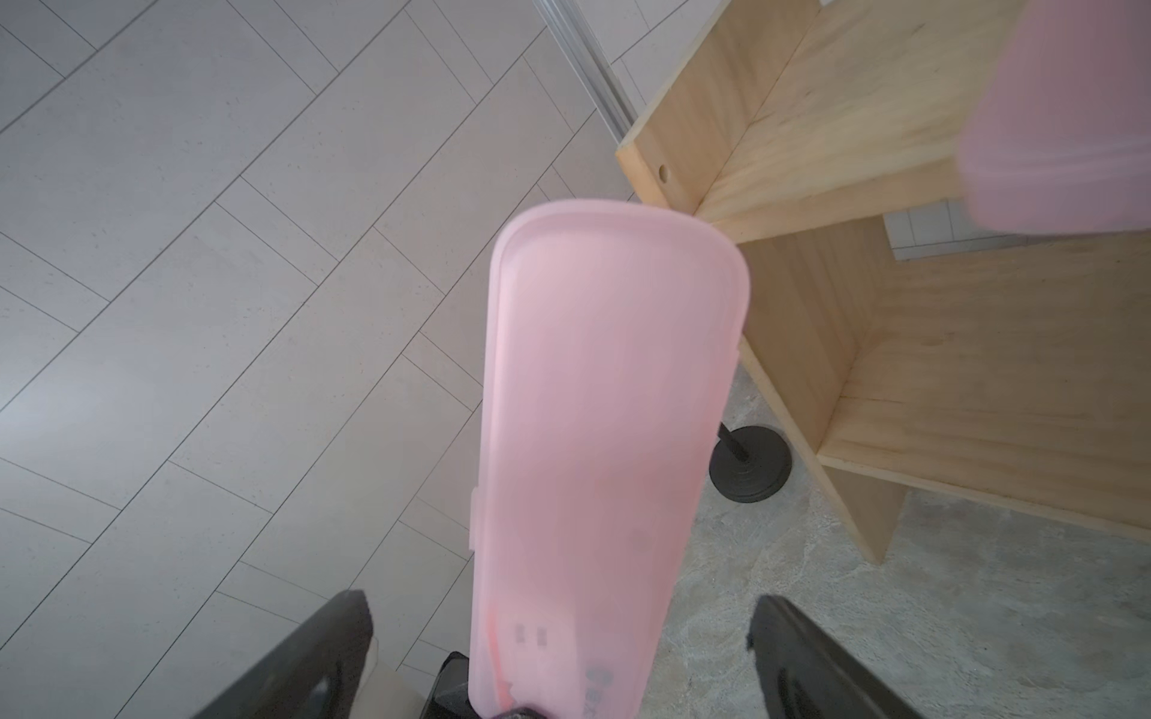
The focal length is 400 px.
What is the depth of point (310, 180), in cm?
48.2
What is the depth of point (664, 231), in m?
0.11
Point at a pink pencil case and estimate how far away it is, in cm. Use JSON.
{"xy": [617, 295], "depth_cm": 11.9}
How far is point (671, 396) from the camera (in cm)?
12.7
